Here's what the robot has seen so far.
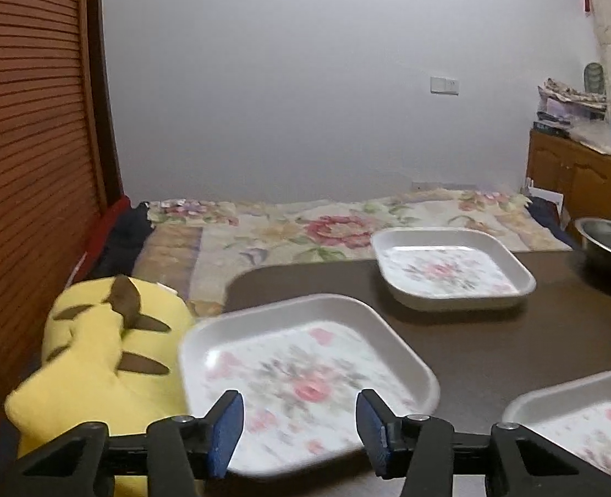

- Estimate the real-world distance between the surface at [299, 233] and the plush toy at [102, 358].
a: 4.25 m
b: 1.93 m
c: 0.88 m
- c
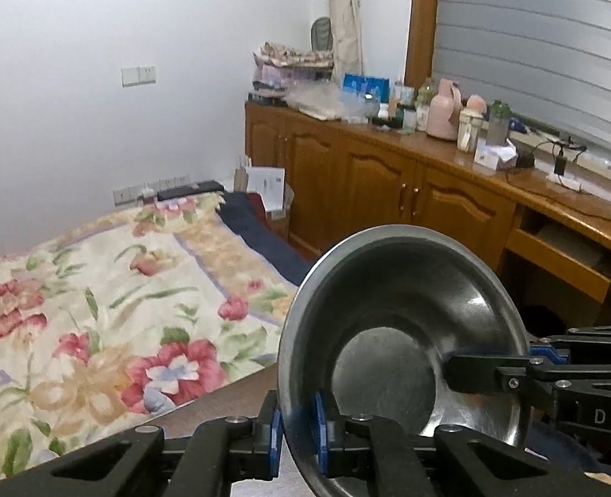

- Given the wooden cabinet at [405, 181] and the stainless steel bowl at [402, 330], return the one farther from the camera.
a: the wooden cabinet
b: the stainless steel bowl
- a
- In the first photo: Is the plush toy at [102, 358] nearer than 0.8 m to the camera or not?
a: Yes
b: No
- a
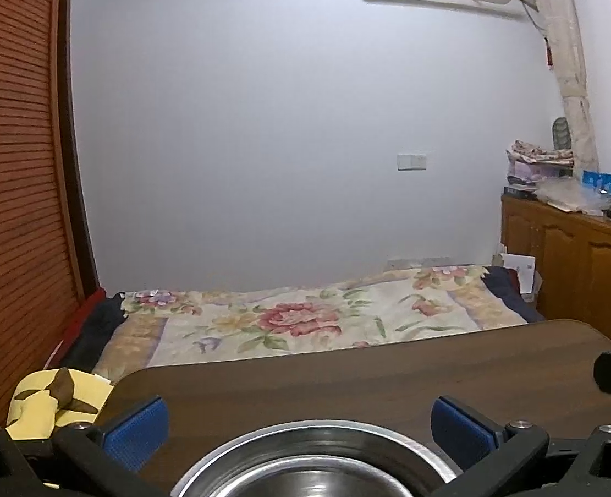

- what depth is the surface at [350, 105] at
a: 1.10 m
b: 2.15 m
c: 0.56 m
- b
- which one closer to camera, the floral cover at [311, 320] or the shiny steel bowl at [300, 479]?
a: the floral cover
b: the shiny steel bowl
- b
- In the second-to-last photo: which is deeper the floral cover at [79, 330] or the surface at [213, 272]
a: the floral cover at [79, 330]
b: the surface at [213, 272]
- b
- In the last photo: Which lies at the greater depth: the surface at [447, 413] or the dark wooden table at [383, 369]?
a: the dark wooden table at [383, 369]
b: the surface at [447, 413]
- a
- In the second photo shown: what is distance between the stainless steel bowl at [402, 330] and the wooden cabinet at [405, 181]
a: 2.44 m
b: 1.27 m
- b
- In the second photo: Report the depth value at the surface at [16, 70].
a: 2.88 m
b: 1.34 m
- b
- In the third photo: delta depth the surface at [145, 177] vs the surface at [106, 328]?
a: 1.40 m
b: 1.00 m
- b
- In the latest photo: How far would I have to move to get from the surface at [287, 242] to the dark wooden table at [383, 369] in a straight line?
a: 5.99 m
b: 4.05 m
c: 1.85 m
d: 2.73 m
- c
